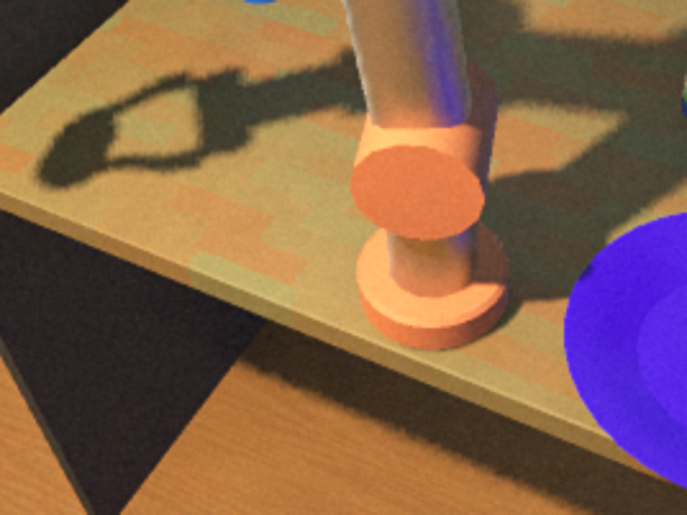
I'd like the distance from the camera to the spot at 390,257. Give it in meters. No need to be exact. 0.8
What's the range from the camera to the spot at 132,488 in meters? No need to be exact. 1.6
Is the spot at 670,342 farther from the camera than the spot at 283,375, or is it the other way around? spot at 283,375
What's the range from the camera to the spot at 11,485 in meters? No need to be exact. 1.6
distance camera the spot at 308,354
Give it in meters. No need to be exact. 1.7
